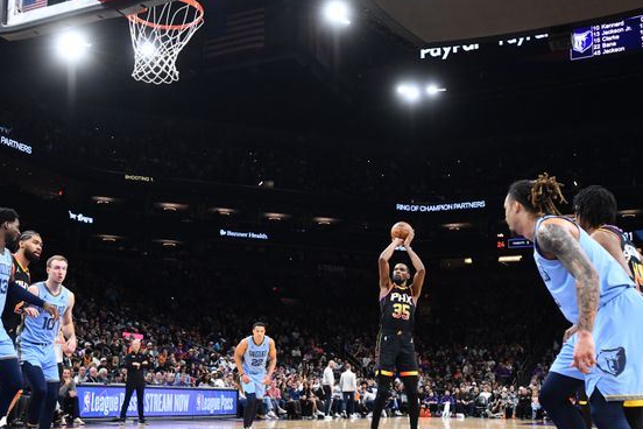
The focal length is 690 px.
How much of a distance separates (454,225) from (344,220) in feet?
19.0

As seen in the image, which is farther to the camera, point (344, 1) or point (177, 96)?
point (177, 96)

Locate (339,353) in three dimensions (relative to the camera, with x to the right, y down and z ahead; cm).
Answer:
(84, 654, 3238)

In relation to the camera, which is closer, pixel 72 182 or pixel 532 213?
pixel 532 213

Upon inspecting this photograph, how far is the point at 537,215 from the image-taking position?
13.6 feet

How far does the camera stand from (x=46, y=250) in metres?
27.4

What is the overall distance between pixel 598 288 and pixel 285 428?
38.9 feet

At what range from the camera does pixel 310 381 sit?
21967 millimetres

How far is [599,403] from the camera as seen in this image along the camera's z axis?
3637 millimetres

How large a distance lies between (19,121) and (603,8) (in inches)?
967

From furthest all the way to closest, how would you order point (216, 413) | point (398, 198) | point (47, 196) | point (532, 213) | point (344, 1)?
1. point (398, 198)
2. point (47, 196)
3. point (344, 1)
4. point (216, 413)
5. point (532, 213)

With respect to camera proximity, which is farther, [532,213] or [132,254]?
[132,254]

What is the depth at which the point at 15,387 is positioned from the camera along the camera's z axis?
5.82 metres

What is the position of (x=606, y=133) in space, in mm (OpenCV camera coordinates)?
(14507, -4107, 36262)

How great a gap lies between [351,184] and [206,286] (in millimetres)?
9140

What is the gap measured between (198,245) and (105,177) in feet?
17.9

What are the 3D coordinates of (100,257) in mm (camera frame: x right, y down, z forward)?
(-10046, 1931, 31111)

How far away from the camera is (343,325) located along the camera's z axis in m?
34.3

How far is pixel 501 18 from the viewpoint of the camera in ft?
27.7

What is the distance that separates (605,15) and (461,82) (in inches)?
963

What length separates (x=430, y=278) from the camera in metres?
37.6

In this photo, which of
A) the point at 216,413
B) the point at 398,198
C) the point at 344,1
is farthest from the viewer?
the point at 398,198

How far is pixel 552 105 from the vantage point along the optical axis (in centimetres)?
3407
